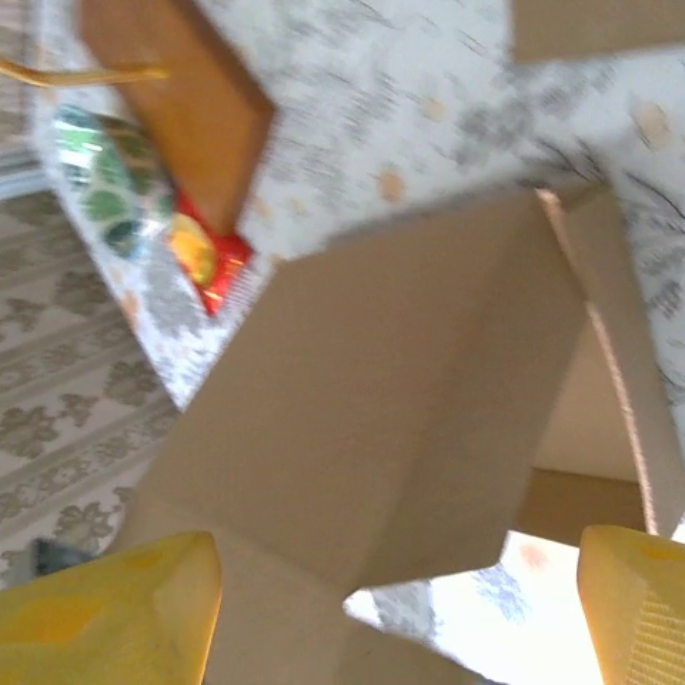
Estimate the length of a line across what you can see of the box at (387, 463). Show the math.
Actual size ≈ 24.6 cm
Edge pixels: (121, 533), (663, 392)
Apparent size = √((663 − 121)² + (533 − 392)²) = 560 px
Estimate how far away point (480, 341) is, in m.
0.170
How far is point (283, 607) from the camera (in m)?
0.150
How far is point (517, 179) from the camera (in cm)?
23.8
